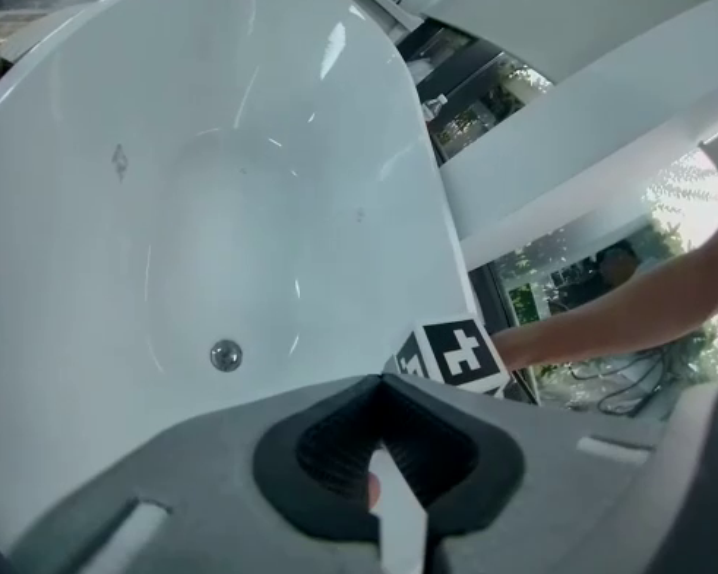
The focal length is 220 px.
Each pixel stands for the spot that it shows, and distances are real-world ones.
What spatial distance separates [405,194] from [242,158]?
556mm

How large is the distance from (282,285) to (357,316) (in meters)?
0.233

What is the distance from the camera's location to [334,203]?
62.2 centimetres

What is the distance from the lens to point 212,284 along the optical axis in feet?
1.607

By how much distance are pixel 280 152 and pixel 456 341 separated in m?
0.803

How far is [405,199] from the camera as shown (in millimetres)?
451

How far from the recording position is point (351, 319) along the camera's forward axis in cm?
49.2

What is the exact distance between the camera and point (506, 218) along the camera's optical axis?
348mm

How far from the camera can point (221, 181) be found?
1.874 ft

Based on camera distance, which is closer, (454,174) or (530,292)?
(454,174)

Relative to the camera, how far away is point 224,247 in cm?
53.1

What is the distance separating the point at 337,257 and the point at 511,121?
0.520 m

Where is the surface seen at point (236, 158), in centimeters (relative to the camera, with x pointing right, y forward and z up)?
(-40.5, 60.6, 40.5)

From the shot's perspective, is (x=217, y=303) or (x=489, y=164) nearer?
(x=489, y=164)

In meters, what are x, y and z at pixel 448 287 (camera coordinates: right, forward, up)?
(0.149, 0.350, -0.001)

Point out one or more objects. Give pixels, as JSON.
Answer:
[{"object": "tub", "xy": [135, 222]}]

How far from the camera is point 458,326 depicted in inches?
6.85

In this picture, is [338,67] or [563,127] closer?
[563,127]
